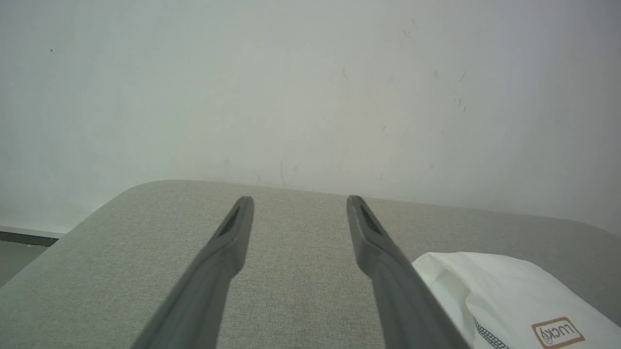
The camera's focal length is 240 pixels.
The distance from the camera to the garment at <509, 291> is 23.0cm.
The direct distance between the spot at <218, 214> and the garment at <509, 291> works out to 37.4cm.
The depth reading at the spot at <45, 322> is 20.0cm.
